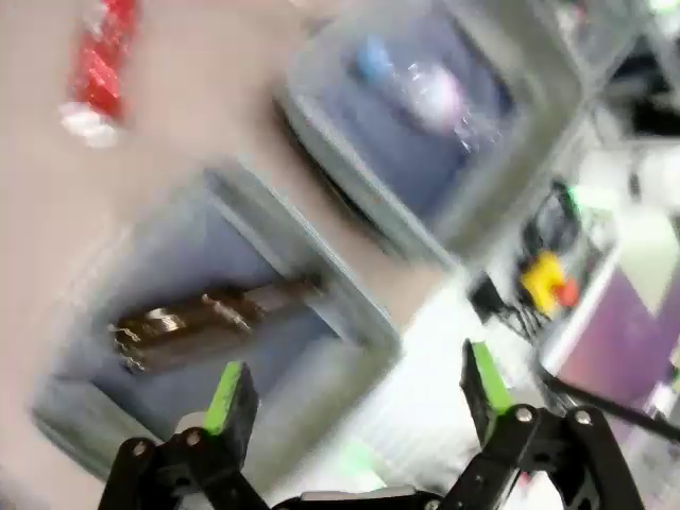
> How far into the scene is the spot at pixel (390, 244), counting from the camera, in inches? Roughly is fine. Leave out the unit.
16
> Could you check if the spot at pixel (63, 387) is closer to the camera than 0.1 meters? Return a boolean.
false
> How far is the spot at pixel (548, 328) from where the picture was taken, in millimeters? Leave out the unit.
726
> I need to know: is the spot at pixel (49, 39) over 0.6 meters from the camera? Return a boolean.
false
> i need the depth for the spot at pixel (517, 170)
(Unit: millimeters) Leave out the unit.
385
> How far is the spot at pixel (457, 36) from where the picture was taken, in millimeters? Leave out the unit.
397
